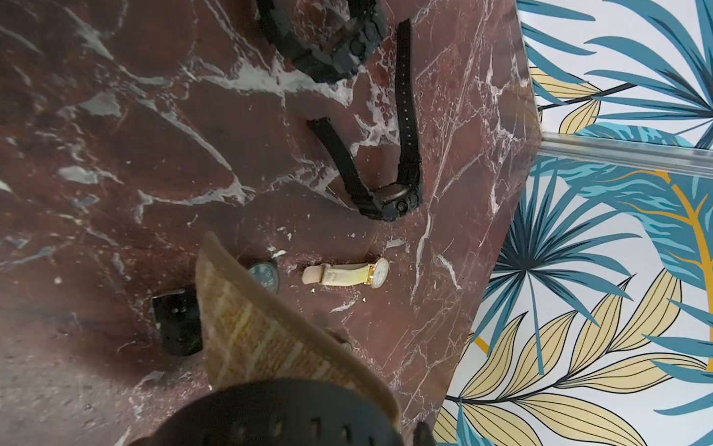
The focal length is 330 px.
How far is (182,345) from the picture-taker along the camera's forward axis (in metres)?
0.192

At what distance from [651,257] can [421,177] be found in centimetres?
54.9

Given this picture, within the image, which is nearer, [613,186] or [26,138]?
[26,138]

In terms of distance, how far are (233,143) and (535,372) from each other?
64.7 cm

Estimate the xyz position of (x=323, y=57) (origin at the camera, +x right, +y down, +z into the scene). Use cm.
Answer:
(-1.8, -9.0, 20.6)

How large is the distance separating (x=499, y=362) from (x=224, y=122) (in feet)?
2.136

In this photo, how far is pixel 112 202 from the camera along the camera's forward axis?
184mm

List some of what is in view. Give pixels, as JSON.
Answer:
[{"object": "watch", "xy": [261, 443]}]

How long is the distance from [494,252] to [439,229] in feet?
0.821

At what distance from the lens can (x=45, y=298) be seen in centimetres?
17.4

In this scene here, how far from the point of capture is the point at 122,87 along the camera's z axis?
177 mm

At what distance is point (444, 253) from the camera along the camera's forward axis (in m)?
0.465

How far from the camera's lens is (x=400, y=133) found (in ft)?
1.035

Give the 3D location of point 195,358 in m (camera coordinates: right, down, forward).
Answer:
(-0.104, 0.084, 0.231)

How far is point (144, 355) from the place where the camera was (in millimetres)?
210

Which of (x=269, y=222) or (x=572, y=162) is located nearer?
(x=269, y=222)

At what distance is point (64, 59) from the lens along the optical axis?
16.2 centimetres

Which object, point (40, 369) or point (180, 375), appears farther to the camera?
point (180, 375)
